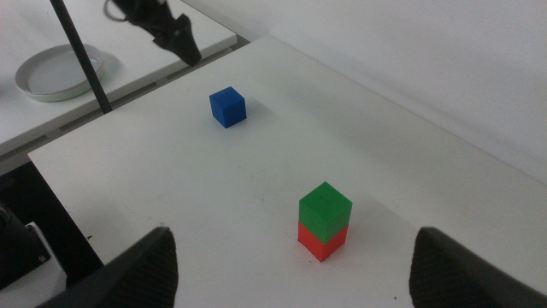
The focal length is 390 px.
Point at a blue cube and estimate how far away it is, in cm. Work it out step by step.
Position in the image: (226, 99)
Edge pixels: (221, 91), (235, 123)
Size in the image = sqrt((235 - 221)^2 + (123 - 91)^2) = 35 px
Real size: about 6.6 cm
Distance from the camera = focal length * real size / size in the image = 390 * 6.6 / 35 = 73.5 cm
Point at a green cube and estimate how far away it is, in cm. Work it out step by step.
Position in the image: (326, 206)
Edge pixels: (308, 194), (342, 228)
Size in the image = sqrt((342 - 308)^2 + (228 - 194)^2) = 48 px
Real size: about 6.6 cm
Distance from the camera = focal length * real size / size in the image = 390 * 6.6 / 48 = 53.6 cm
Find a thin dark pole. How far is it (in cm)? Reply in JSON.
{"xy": [73, 38], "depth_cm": 60.9}
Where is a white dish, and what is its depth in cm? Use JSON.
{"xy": [49, 76], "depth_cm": 84.3}
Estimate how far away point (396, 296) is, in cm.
52.2
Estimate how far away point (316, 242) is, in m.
0.531
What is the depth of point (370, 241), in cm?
57.7
